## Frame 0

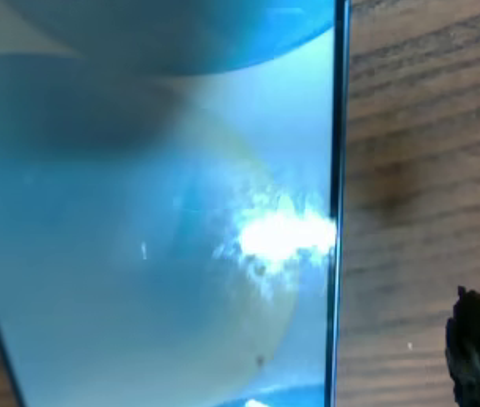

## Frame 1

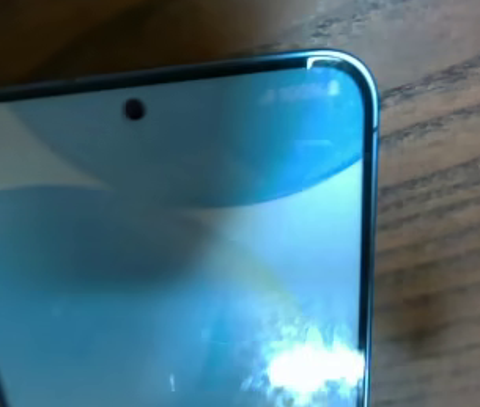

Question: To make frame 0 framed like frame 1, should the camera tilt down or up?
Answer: up

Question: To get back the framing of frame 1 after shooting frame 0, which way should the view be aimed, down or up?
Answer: up

